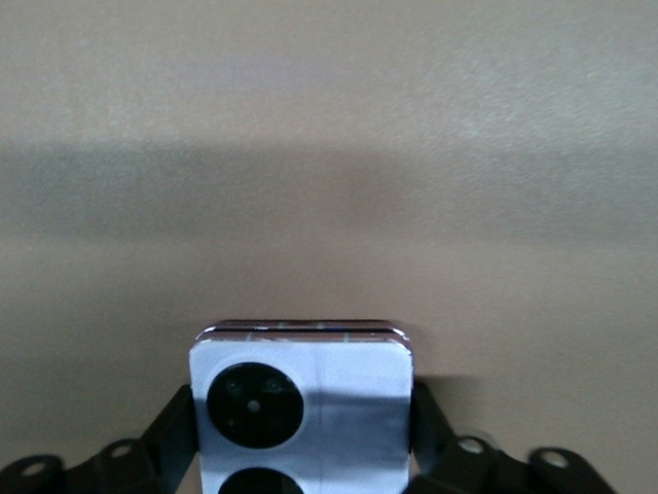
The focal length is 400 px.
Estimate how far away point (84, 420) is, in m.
0.159
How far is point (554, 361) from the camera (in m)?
0.141
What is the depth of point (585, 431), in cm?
14.7
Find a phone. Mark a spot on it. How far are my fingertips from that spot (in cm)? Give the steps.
Where the fingertips would meet: at (305, 393), depth ≈ 16.4 cm
Phone: at (300, 407), depth ≈ 13.2 cm
Forward = object depth − fingertip depth = 13.2 − 16.4 = -3.2 cm
Right of the fingertips ≈ 0.1 cm
Down from the fingertips ≈ -0.7 cm
Straight-line distance = √(forward² + right² + down²) = √((-3.2)² + 0.1² + (-0.7)²) = 3.3 cm
